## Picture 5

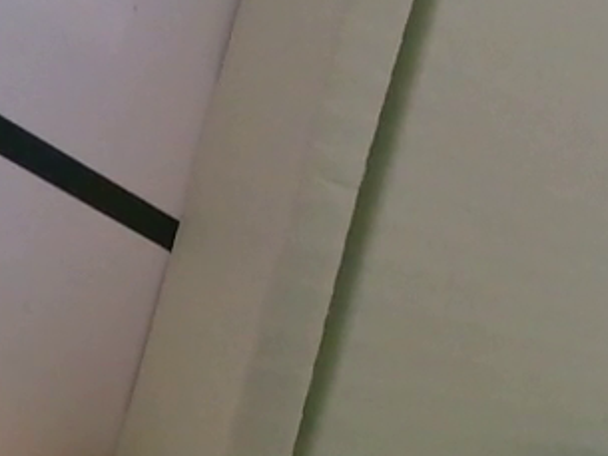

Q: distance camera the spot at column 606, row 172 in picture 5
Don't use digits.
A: Nine centimetres.
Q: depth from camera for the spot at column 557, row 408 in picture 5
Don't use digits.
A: Nine centimetres.
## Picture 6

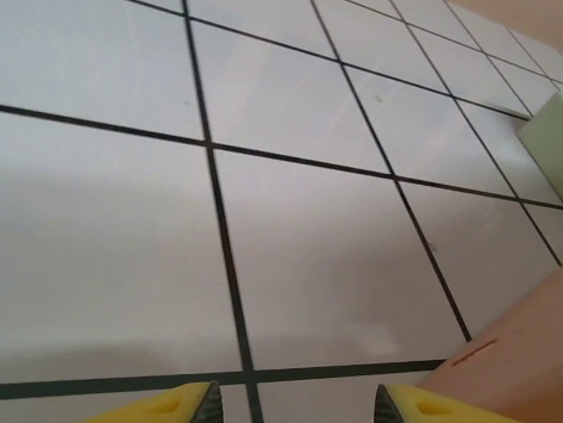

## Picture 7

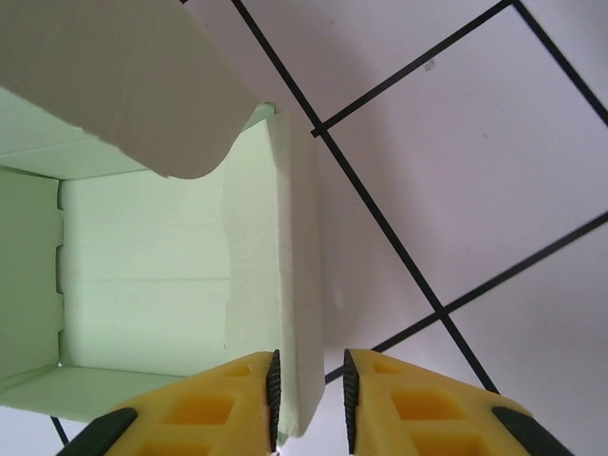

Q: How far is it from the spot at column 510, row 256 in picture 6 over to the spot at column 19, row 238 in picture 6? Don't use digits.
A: Twenty-two centimetres.
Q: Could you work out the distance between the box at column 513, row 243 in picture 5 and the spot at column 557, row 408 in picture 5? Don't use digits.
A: Two centimetres.
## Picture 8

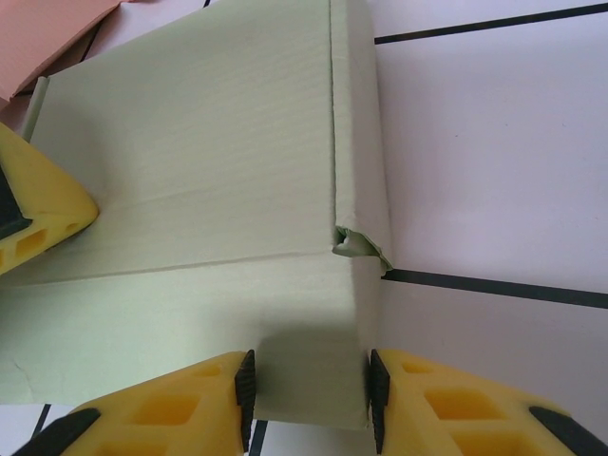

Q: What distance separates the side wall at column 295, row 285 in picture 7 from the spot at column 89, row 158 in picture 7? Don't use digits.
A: Eleven centimetres.
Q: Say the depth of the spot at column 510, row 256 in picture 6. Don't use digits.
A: Twenty-four centimetres.
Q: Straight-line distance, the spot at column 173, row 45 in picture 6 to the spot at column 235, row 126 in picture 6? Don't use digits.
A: Six centimetres.
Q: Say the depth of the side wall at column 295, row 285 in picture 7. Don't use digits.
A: Twelve centimetres.
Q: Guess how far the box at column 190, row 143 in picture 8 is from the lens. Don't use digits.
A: Twelve centimetres.
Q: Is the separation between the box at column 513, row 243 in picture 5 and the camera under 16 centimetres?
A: Yep.
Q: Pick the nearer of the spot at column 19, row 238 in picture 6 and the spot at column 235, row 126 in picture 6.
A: The spot at column 19, row 238 in picture 6.
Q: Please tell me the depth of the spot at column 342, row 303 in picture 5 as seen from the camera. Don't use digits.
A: Eight centimetres.
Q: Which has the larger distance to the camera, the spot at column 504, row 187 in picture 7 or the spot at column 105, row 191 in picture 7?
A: The spot at column 105, row 191 in picture 7.
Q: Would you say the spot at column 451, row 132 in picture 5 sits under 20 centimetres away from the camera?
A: Yep.
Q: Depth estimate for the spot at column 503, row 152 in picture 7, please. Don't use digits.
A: Sixteen centimetres.
